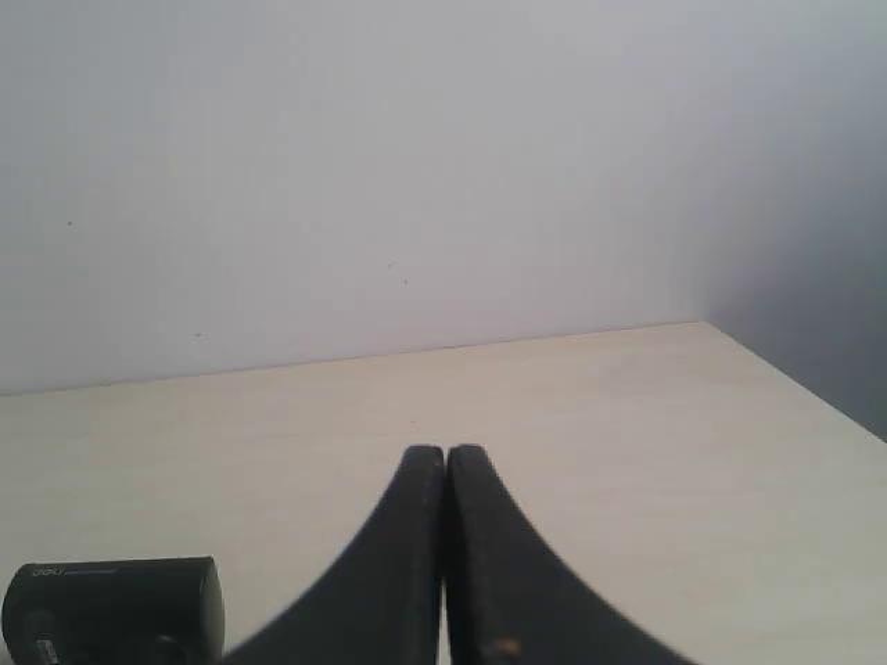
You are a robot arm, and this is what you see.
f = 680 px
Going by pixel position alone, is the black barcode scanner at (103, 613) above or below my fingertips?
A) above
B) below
B) below
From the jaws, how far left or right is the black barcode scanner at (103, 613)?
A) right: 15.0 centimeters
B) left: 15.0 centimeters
B) left: 15.0 centimeters
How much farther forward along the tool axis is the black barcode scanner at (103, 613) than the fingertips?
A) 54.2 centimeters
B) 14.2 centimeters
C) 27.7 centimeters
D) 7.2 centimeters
B) 14.2 centimeters
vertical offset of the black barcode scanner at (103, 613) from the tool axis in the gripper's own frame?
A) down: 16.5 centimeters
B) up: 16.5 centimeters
A) down: 16.5 centimeters
